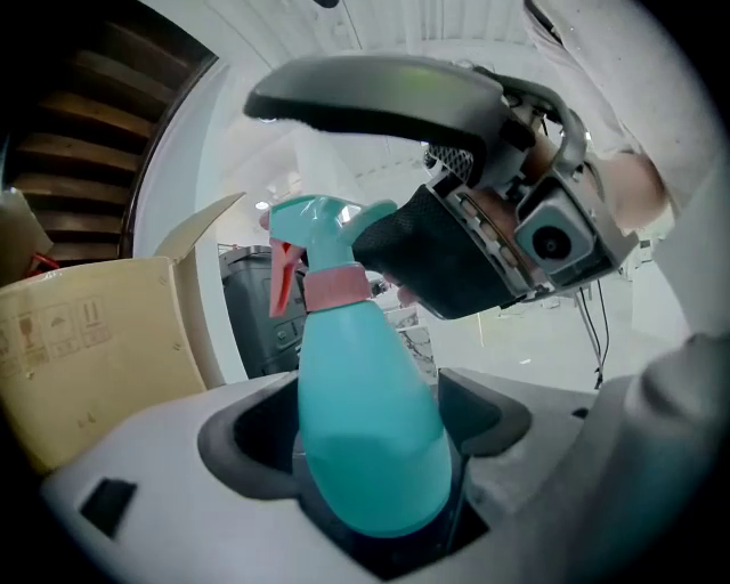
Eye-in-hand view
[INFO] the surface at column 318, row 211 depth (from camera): 8 centimetres
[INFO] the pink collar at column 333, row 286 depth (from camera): 9 centimetres
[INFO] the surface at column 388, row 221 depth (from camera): 10 centimetres
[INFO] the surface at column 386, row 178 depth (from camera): 262 centimetres
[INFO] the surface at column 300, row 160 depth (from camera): 124 centimetres
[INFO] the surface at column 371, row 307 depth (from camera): 9 centimetres
